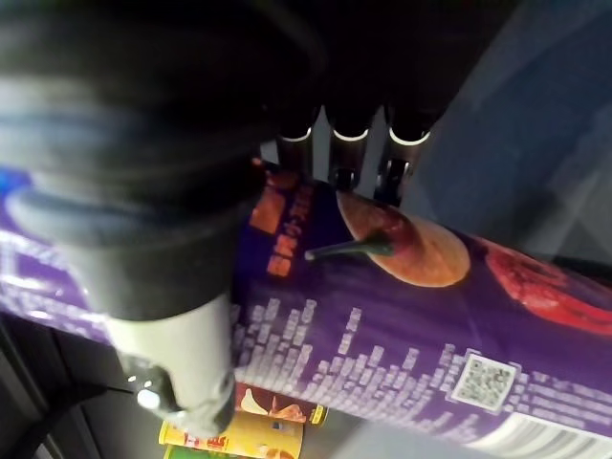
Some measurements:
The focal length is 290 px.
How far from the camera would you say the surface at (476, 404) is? Approx. 87 mm
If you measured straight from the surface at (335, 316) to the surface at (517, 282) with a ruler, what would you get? Approx. 64 mm
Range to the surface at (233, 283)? Approx. 82 mm
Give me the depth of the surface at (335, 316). Approx. 84 mm
